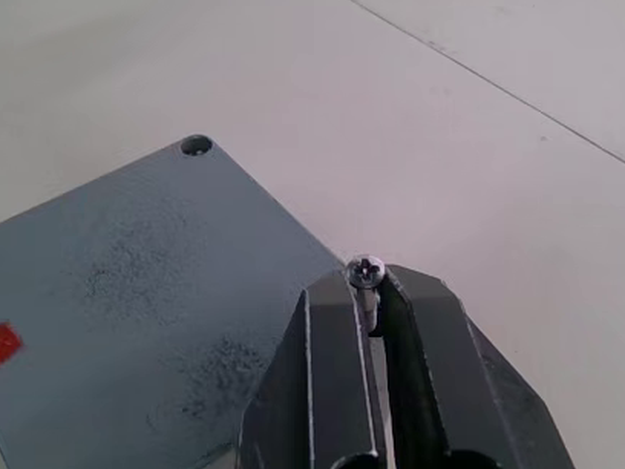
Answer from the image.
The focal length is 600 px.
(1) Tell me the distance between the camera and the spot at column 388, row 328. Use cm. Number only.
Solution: 9.6
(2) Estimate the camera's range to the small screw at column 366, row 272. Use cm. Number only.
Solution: 10.7
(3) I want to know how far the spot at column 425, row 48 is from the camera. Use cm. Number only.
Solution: 29.0
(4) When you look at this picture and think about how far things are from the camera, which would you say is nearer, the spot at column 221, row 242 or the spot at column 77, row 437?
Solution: spot at column 77, row 437
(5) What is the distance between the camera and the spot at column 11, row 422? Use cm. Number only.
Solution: 10.0
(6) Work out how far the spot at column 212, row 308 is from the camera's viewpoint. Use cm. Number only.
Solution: 11.6
